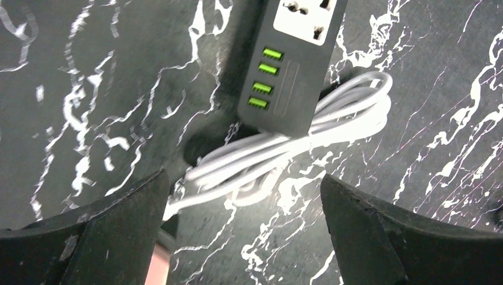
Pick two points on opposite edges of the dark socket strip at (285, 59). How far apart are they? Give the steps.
Actual size ≈ 4.9 cm
Opposite edges: (252, 50), (325, 71)
Size in pixels = √((325 − 252)² + (71 − 50)²) = 76 px
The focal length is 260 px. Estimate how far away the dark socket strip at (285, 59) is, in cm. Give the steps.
Distance from the camera = focal length × actual size / size in pixels = 260 × 4.9 / 76 = 16.8 cm
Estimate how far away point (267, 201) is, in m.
0.25
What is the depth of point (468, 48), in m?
0.24
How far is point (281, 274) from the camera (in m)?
0.28
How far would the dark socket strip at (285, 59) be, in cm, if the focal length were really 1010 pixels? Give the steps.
Distance from the camera = focal length × actual size / size in pixels = 1010 × 4.9 / 76 = 65.1 cm
